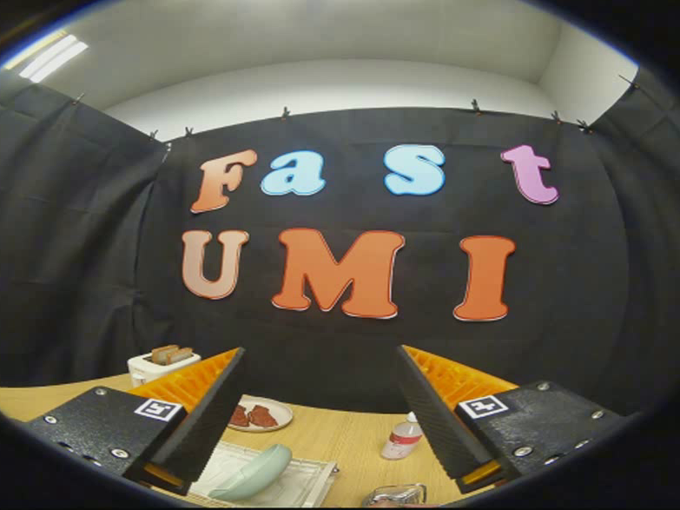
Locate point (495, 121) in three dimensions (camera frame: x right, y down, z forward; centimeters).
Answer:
(48.0, -45.6, 67.6)

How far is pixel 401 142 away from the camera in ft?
2.394

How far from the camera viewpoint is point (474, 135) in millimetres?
685

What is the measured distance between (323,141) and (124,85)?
1901mm

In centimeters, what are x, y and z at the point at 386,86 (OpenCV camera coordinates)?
(25.4, -95.1, 116.4)

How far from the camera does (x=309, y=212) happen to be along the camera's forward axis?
753 millimetres

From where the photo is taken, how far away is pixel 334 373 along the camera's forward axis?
66.0 cm

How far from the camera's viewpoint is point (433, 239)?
2.198 feet

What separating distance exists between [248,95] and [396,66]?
820 millimetres

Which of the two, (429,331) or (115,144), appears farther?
(115,144)

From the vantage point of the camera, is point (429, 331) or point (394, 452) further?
point (429, 331)

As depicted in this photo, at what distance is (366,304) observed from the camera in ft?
2.223

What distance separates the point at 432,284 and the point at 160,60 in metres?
2.075

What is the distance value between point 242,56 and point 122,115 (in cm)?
111.9

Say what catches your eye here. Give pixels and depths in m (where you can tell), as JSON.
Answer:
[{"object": "wooden table", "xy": [341, 438], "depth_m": 0.501}, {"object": "white toaster", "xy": [159, 362], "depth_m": 0.562}, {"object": "pale green plate", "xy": [256, 472]}, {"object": "small plastic bottle", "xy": [402, 438], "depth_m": 0.379}, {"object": "white dish rack", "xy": [311, 486]}]

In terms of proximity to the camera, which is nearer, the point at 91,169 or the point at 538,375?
the point at 538,375

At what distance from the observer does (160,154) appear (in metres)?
0.985

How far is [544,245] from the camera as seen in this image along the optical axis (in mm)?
601
